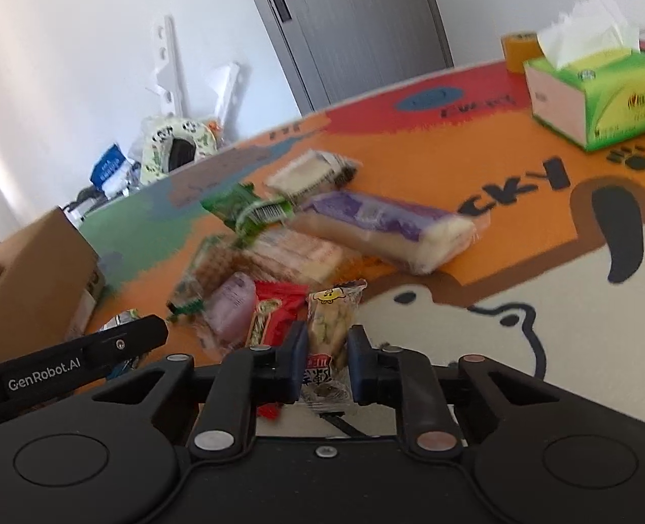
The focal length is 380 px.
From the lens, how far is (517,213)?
0.723 ft

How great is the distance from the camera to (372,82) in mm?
1778

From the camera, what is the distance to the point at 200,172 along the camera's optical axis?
0.534 meters

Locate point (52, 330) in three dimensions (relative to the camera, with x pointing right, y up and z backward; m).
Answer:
(-0.217, -0.058, -0.246)

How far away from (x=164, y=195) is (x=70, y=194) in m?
2.061

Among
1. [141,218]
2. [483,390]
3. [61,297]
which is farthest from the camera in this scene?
[141,218]

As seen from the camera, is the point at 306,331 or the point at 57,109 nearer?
the point at 306,331

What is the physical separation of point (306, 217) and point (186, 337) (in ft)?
0.379

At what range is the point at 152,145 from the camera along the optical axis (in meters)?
1.545

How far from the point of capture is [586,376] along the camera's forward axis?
5.00 inches

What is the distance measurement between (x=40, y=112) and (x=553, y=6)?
2.522 metres

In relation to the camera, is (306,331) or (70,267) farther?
(70,267)

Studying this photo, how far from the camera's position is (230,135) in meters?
1.881

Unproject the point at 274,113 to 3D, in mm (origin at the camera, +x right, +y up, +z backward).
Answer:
(-249, 758, -1840)

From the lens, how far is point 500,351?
6.14 inches

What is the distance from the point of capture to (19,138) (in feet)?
5.730

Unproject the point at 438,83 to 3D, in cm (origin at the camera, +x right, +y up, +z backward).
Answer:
(16.7, 25.5, -48.6)

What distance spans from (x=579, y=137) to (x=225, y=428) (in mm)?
310

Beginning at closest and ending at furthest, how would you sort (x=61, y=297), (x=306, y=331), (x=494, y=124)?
(x=306, y=331) → (x=61, y=297) → (x=494, y=124)

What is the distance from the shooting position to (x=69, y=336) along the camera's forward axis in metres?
0.268

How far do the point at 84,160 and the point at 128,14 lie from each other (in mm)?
903

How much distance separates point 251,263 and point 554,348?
188mm

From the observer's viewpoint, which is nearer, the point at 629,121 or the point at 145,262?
the point at 629,121
